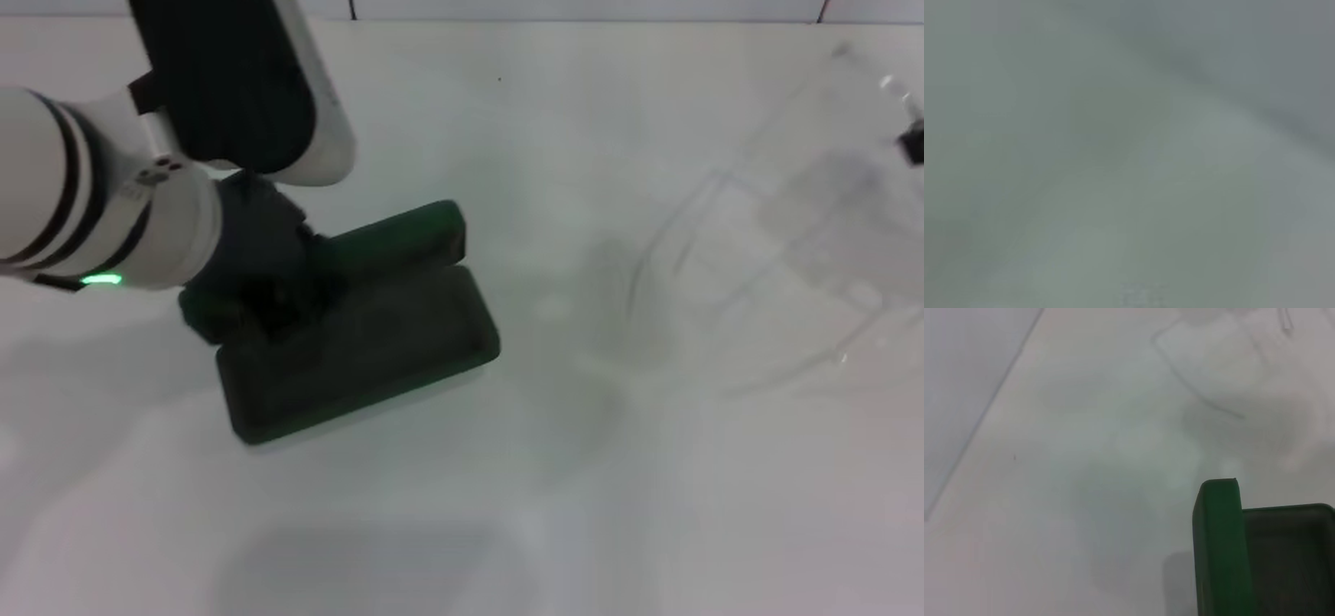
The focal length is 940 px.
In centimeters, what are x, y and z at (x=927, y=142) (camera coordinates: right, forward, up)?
(-10.2, 47.6, 0.6)

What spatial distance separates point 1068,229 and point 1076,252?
0.01m

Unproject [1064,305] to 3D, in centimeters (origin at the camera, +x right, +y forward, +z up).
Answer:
(-2.8, 40.7, -6.6)

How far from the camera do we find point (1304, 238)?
439mm

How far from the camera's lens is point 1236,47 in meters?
0.49

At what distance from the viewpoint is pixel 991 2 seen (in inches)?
22.04

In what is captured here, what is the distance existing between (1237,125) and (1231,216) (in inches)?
2.51

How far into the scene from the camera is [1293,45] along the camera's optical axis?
466 millimetres

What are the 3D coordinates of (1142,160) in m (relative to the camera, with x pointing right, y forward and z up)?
(0.007, 0.471, -0.003)

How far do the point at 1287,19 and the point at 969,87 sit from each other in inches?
6.67

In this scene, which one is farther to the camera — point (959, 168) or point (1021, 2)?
point (1021, 2)

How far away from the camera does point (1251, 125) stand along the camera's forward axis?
1.613ft

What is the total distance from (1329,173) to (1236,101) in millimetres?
65

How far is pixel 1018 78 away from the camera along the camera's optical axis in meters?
0.51

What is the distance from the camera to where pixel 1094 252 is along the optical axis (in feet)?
1.41

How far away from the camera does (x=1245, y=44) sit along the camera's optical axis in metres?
0.48

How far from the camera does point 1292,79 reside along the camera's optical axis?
477mm

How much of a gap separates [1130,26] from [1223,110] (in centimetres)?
7.5

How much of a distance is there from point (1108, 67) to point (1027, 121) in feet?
0.20
